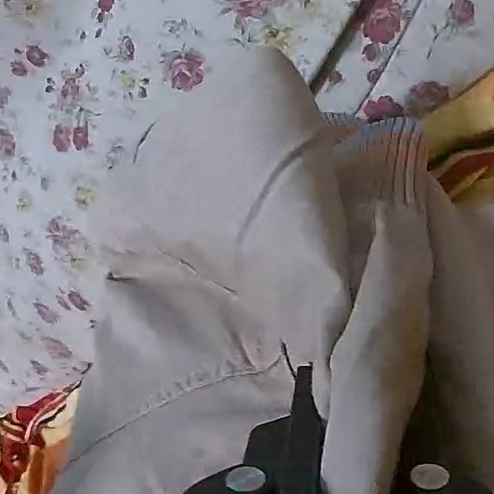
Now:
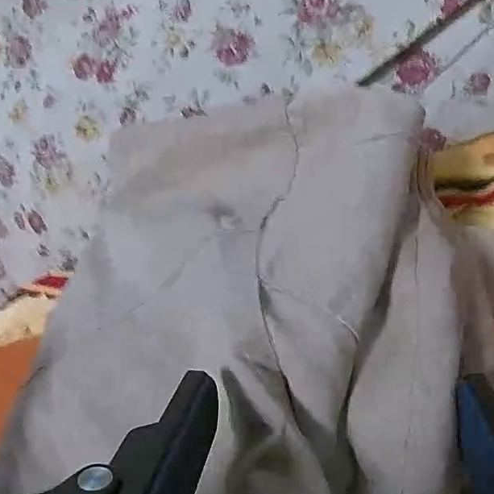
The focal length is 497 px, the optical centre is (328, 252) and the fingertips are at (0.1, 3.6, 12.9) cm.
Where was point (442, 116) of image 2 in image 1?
[433, 63]
